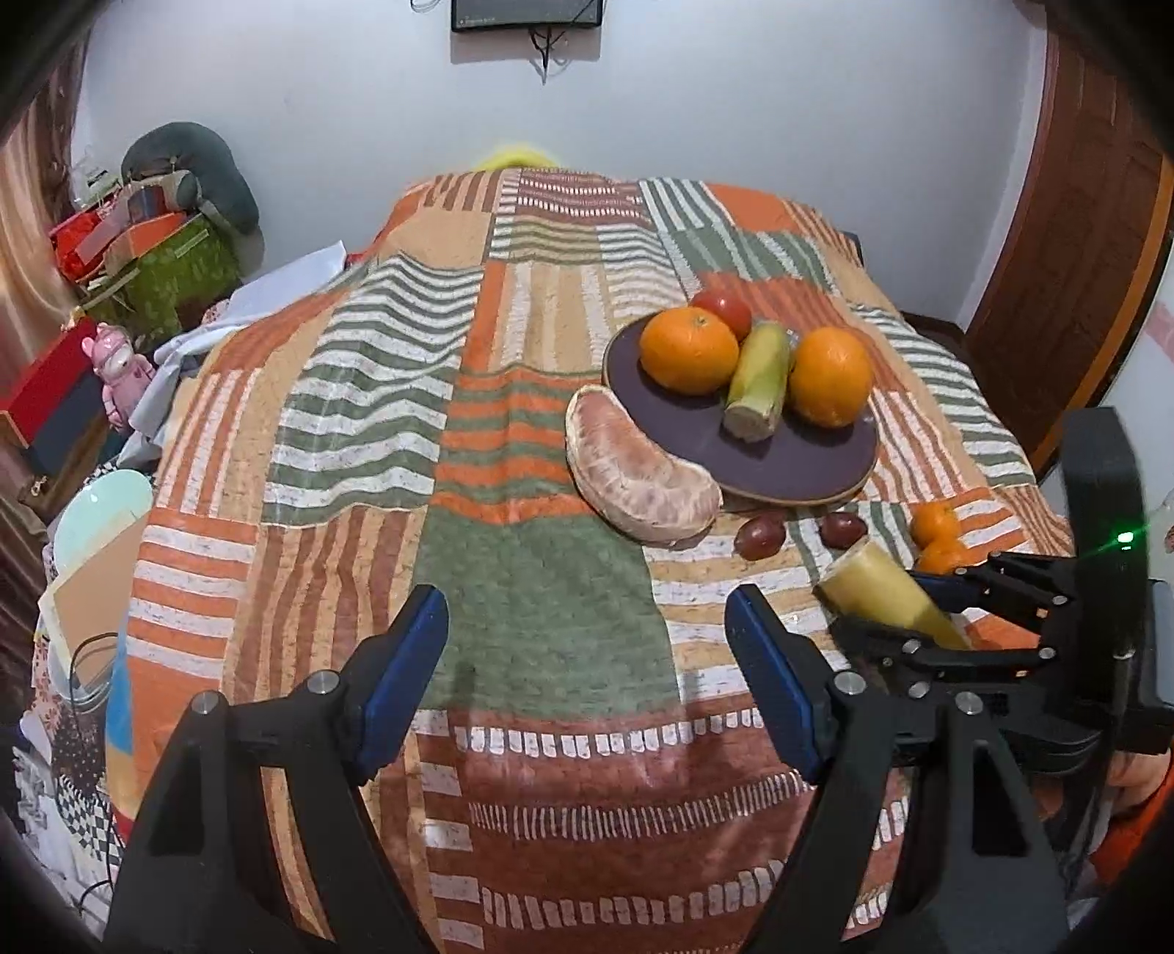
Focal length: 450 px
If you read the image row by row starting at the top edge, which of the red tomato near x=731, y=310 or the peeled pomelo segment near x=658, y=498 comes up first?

the red tomato

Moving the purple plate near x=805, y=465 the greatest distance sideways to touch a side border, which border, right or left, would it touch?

left

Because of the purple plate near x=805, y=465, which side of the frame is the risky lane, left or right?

right

